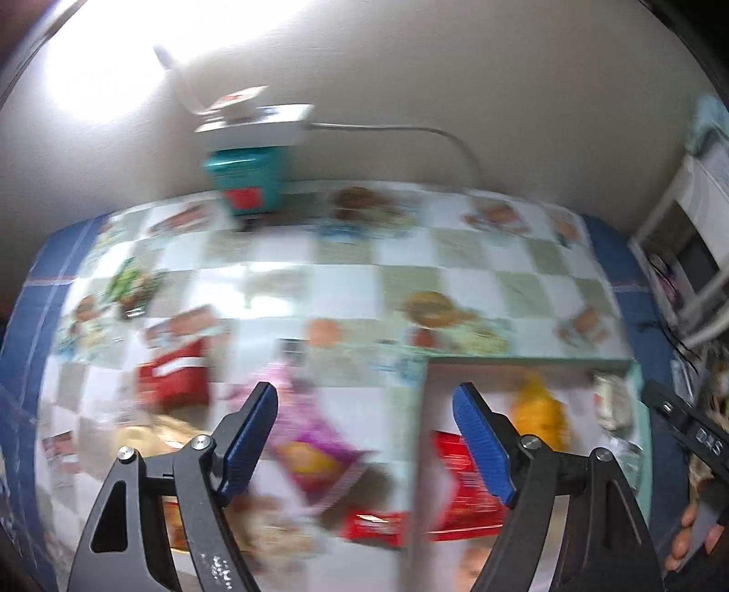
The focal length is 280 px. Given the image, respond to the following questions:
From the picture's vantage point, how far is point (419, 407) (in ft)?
0.692

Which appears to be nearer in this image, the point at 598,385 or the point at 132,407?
the point at 132,407

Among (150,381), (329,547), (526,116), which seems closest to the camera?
(329,547)

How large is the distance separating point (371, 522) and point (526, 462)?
147 mm

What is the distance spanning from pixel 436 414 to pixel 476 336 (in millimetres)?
85

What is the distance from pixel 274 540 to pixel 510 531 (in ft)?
0.640

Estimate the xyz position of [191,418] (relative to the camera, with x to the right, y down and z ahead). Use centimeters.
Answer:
(-14.5, 8.9, 19.3)

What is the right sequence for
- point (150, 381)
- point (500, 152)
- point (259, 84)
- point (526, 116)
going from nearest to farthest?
point (150, 381) → point (259, 84) → point (526, 116) → point (500, 152)

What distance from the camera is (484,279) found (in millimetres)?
282

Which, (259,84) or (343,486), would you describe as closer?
(343,486)

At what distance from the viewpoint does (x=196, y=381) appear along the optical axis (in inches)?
7.51

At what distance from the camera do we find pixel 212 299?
0.250m

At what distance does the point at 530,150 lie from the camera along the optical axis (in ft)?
0.979

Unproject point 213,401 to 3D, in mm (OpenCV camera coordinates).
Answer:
(-125, 74, 203)

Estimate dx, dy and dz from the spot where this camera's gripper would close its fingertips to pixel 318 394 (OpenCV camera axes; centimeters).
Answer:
(-3.5, 3.0, 8.4)

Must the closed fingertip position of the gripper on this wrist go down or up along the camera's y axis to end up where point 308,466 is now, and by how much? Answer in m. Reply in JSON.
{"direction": "down", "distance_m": 0.063}

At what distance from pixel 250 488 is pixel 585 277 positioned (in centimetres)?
45.5

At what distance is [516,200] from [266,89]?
366 millimetres

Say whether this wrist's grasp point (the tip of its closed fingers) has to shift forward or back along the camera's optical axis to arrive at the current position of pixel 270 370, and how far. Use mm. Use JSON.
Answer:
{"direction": "forward", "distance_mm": 67}

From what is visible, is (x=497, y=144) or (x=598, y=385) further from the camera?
(x=497, y=144)

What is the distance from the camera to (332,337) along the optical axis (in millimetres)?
240

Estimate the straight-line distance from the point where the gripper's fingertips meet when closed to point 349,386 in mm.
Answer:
93

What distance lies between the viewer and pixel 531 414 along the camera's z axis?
0.577 ft

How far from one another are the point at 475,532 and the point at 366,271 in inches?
9.71

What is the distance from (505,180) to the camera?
34.7 centimetres

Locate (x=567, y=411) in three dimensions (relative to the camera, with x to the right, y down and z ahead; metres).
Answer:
(0.202, 0.097, 0.210)

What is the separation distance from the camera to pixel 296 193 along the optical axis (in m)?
0.334
